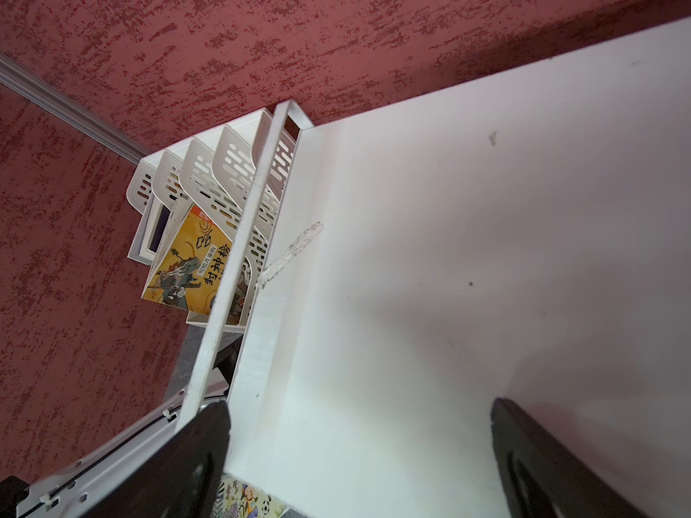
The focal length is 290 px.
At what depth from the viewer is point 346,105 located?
1.469 ft

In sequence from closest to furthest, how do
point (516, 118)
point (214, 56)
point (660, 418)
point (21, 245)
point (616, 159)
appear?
1. point (660, 418)
2. point (616, 159)
3. point (516, 118)
4. point (214, 56)
5. point (21, 245)

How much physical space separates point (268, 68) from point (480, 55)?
28.2 centimetres

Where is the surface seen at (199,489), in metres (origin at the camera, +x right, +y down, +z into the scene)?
(-0.041, 0.060, 0.084)

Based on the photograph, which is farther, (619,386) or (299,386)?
(299,386)

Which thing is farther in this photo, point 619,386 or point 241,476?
point 241,476

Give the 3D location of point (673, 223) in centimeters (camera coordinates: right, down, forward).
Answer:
(11.1, -1.1, 9.4)

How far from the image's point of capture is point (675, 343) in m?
0.08

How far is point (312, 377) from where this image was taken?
14.2 centimetres

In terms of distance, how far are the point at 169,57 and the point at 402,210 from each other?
1.584ft

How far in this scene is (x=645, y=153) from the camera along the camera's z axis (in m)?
0.10

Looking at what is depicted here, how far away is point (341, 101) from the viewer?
0.44m

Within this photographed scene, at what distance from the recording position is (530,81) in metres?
0.14

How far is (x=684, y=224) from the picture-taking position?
0.09m

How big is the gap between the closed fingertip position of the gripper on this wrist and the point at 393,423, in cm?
2.8

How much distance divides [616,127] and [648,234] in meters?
0.04

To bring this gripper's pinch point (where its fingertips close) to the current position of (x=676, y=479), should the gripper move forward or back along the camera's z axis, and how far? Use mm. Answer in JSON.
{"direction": "back", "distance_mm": 20}

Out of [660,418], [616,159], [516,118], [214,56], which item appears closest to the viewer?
[660,418]

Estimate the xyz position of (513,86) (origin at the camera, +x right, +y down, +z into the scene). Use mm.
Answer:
(83, -79, 138)

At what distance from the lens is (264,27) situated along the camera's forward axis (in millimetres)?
359

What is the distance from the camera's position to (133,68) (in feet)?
1.55

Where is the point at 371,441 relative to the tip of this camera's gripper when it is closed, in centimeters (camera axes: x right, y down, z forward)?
(0.7, 2.0, 2.2)

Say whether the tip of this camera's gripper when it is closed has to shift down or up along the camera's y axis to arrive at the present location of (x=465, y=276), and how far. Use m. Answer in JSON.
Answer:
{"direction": "up", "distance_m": 0.042}

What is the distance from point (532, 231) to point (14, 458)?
886 millimetres

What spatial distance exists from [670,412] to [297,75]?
0.47 meters

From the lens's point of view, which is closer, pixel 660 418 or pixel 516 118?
pixel 660 418

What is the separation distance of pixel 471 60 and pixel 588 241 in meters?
0.33
